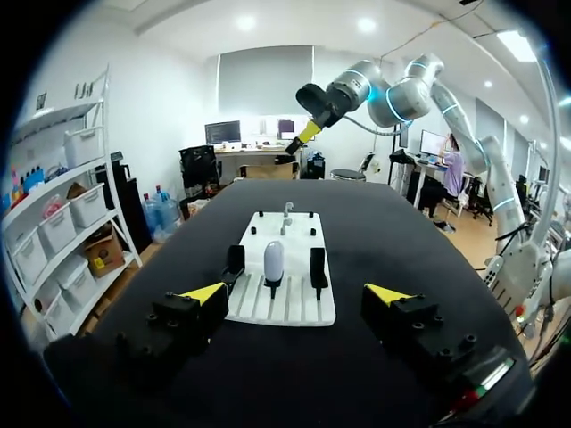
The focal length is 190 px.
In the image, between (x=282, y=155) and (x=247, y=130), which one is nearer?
(x=282, y=155)

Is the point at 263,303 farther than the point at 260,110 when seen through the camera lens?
No

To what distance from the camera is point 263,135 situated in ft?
8.91

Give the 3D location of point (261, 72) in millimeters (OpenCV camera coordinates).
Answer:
(-508, -2275, 2273)

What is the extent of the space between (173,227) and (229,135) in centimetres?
164.0

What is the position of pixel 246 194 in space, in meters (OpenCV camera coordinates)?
(-0.158, -0.076, 0.611)

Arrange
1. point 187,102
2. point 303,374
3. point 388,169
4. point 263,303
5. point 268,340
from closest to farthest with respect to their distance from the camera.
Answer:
point 303,374 → point 268,340 → point 263,303 → point 187,102 → point 388,169

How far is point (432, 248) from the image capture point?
326mm

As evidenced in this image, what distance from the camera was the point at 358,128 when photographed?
8.466 ft

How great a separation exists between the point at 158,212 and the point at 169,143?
1.12 meters

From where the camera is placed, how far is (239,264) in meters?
0.26

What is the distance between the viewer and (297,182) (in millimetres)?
748

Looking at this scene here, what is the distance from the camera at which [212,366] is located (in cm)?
13.7

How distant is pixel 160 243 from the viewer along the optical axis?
1.57 metres

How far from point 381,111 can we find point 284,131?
7.818ft

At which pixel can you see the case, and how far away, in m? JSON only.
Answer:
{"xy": [274, 260], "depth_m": 0.235}

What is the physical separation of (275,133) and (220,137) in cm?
85.4

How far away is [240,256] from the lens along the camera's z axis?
261 millimetres
